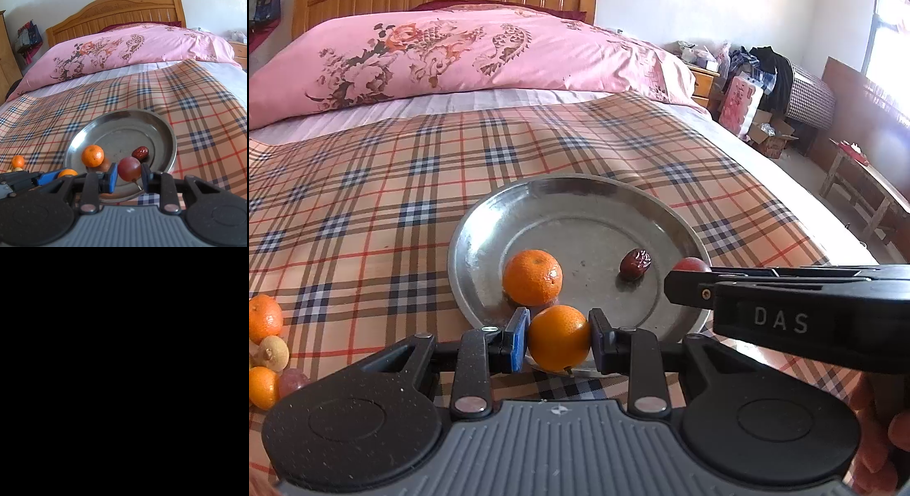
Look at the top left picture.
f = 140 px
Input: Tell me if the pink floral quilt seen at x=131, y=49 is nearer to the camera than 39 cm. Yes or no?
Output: no
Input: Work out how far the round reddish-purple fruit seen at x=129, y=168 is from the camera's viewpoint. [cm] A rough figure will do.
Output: 13
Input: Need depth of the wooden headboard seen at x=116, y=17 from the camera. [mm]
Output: 1486
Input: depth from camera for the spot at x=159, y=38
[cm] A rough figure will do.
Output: 73
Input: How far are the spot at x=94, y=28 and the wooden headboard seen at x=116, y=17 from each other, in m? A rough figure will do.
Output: 0.33
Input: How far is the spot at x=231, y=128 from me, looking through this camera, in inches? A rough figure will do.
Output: 8
